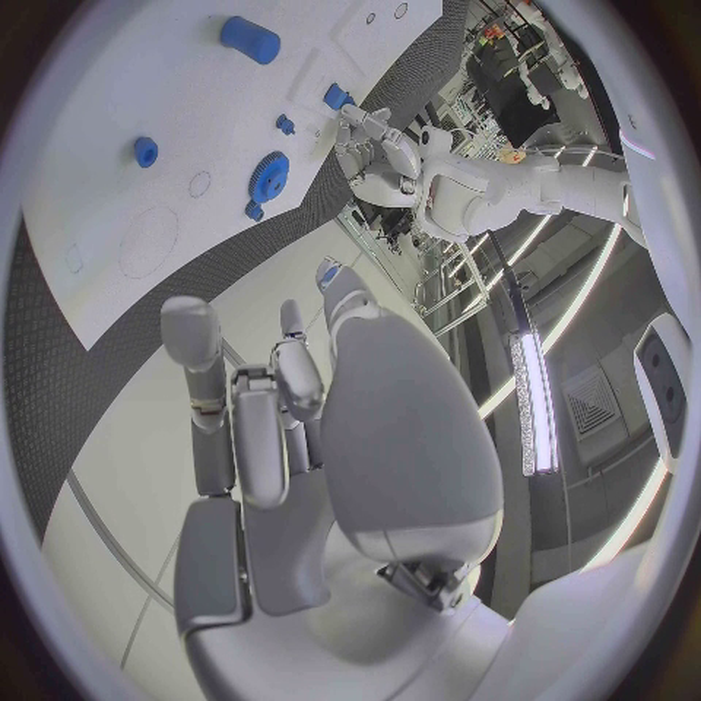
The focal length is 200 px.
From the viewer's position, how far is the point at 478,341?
86.31 inches

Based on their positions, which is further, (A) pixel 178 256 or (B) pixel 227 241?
(B) pixel 227 241

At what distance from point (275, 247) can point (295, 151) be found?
0.24m

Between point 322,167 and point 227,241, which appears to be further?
point 322,167

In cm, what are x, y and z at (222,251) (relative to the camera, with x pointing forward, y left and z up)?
(25.0, 18.2, 11.9)

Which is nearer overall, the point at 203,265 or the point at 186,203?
the point at 186,203

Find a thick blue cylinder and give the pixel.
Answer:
[249, 38]

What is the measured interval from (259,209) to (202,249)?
0.09m

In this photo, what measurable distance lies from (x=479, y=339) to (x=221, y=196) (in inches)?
108.68

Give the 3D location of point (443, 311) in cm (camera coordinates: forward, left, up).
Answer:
(251.2, -138.8, 42.7)

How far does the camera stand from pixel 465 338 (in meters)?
2.37

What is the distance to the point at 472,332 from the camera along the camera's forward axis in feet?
7.56

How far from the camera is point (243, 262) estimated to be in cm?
33.8

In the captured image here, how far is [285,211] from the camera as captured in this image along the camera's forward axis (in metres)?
0.33

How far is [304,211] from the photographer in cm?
41.5

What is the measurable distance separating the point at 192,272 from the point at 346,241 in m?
0.99

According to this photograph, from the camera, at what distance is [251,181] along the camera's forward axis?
0.612ft

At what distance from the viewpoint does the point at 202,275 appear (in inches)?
9.42
